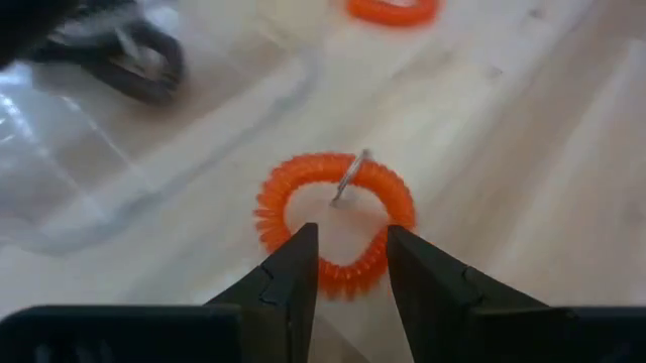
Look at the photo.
- fingers to the orange spring keychain at pixel (x=333, y=218) how far
Reply in plain English.
- 12 millimeters away.
